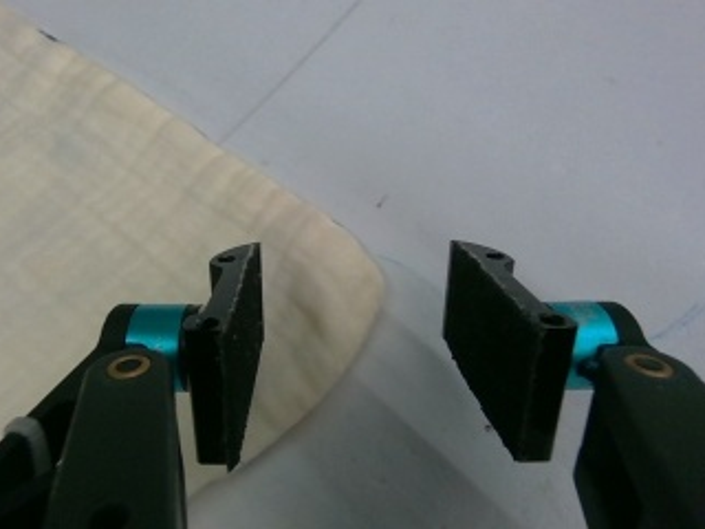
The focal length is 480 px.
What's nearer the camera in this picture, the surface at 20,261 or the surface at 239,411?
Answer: the surface at 239,411
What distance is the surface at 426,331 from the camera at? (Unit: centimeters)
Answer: 11.4 centimeters
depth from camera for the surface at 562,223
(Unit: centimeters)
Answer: 12.3 centimeters
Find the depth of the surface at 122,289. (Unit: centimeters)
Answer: 12.5 centimeters
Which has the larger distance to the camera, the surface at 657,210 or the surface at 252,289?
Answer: the surface at 657,210
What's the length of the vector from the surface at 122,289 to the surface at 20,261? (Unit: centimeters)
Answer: 3.6 centimeters
